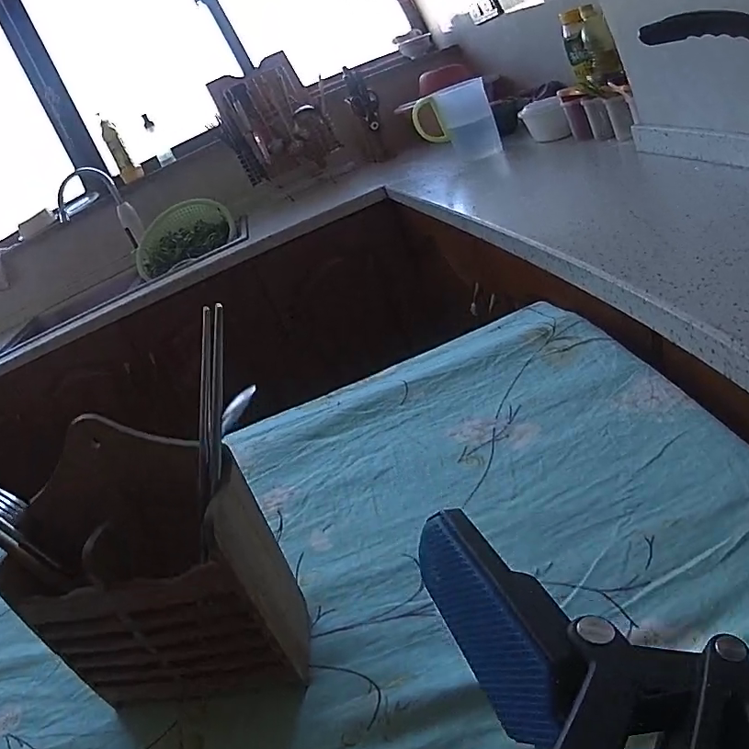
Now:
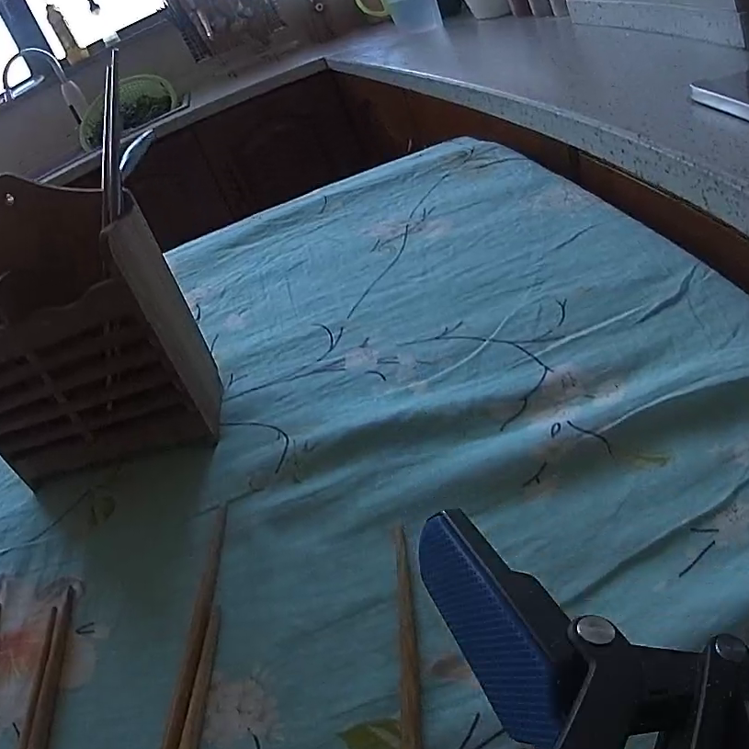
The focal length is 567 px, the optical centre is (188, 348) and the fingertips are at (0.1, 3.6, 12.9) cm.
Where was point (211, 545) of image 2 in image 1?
out of view
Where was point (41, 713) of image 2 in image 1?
out of view
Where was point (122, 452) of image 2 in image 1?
[210, 691]
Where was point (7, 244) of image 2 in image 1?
[94, 487]
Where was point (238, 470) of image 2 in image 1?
[330, 722]
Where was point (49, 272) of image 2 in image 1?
[144, 545]
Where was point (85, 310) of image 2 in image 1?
[184, 586]
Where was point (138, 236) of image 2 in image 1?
[240, 509]
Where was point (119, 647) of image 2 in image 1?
out of view
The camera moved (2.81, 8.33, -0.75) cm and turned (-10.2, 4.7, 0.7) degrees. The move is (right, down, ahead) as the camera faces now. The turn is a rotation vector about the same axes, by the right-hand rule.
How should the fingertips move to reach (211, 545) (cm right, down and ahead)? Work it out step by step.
In image 1: out of view, so can't triangulate
Depth by eye ~ 24.6 cm
Right of the camera ~ 1.0 cm
Down from the camera ~ 8.9 cm
From the fingertips = (right, down, depth) - fingertips = (1.0, 8.9, 24.6) - (0.1, 3.6, 12.9) = (0.9, 5.3, 11.7) cm
Between the fingers? no
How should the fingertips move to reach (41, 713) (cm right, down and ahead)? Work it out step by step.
In image 1: out of view, so can't triangulate
Depth by eye ~ 19.7 cm
Right of the camera ~ -6.2 cm
Down from the camera ~ 15.4 cm
From the fingertips = (right, down, depth) - fingertips = (-6.2, 15.4, 19.7) - (0.1, 3.6, 12.9) = (-6.3, 11.8, 6.8) cm
Between the fingers? no
